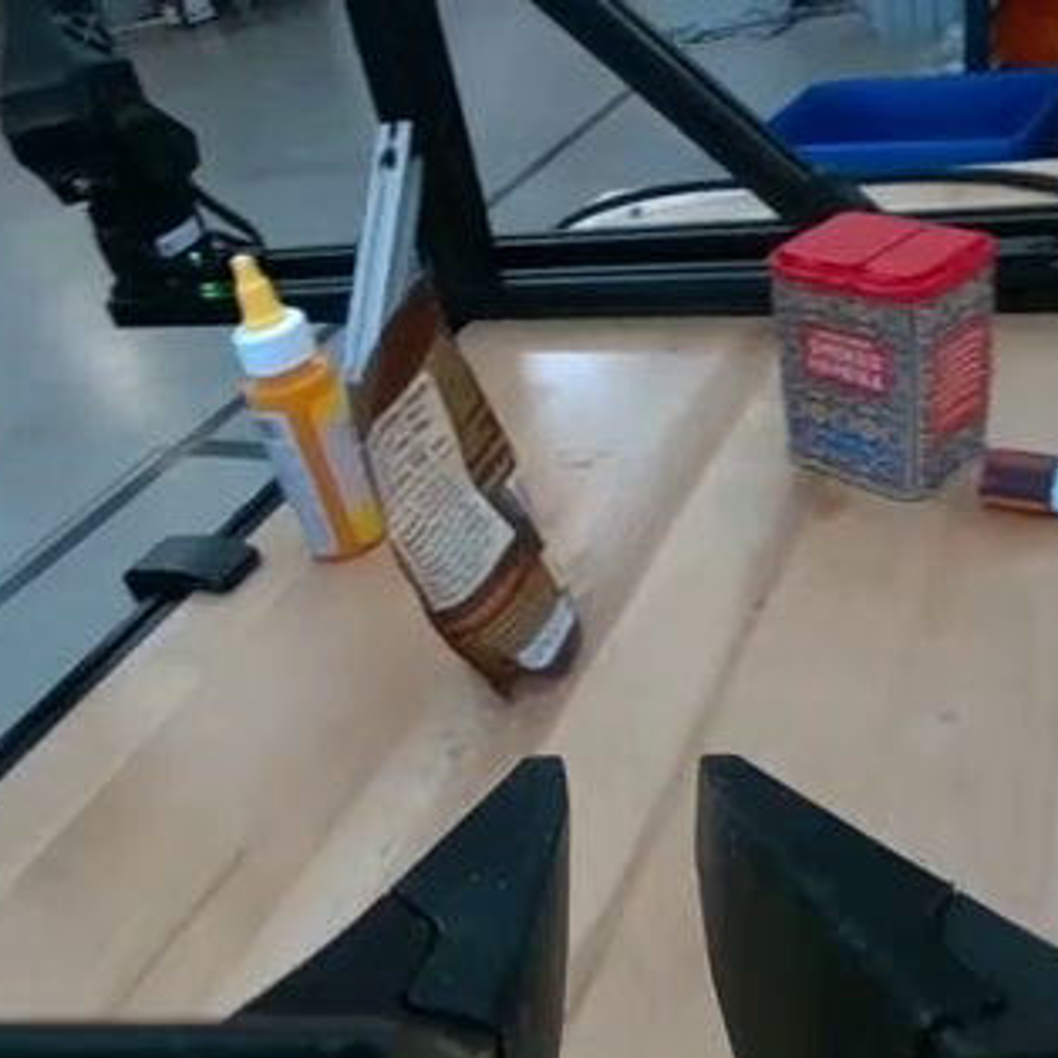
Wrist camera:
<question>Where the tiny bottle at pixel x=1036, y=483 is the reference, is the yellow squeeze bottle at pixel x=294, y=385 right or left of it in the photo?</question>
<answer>left</answer>
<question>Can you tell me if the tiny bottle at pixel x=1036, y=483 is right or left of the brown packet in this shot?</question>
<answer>right</answer>
